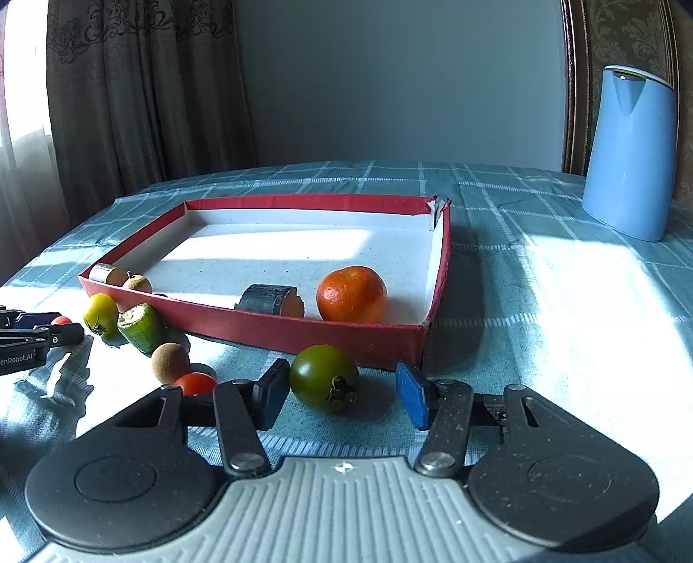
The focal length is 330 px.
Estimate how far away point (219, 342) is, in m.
0.206
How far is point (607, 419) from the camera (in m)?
0.119
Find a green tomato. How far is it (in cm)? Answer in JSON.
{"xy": [323, 377], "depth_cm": 12.2}
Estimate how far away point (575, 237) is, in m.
0.291
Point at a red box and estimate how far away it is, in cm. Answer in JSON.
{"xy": [303, 334], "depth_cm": 17.5}
